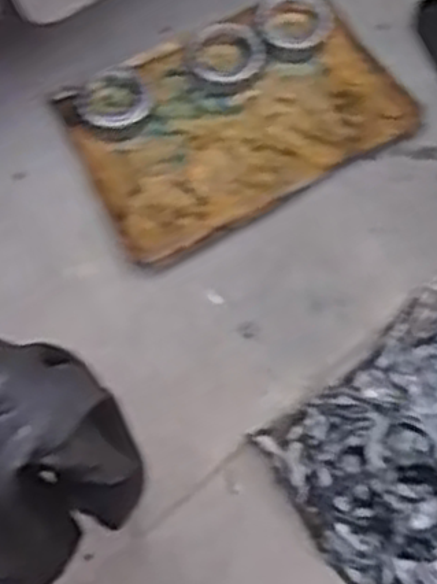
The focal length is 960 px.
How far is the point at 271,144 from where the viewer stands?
5.386 feet

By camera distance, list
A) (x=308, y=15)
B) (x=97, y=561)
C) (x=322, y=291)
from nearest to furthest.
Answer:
(x=97, y=561)
(x=322, y=291)
(x=308, y=15)

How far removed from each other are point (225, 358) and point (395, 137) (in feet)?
1.60

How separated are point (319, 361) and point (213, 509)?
270mm

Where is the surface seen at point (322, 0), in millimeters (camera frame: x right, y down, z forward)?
(196, -544, 1737)

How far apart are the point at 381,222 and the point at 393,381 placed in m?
0.27

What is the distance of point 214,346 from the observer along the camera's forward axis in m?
1.51

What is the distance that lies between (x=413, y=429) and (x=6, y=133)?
0.83 meters

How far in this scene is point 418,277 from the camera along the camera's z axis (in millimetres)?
1546

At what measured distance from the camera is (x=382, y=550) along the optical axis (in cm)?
139.3

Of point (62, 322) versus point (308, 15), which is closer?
point (62, 322)

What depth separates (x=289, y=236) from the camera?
158.5 centimetres

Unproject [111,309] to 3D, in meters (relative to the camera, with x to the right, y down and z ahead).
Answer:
(-0.169, 0.024, 1.536)

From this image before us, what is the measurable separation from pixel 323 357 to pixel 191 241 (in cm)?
28.1

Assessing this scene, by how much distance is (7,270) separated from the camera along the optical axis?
1.57m

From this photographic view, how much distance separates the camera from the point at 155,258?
1.55 meters

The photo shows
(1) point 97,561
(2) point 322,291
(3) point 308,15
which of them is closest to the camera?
(1) point 97,561

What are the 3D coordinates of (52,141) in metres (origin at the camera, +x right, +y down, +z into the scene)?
(-0.288, -0.260, 1.644)

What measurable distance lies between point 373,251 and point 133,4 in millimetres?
612

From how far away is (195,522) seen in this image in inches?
56.45

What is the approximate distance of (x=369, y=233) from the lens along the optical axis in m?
1.58

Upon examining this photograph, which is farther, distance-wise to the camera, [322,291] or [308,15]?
[308,15]

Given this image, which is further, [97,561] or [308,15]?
[308,15]
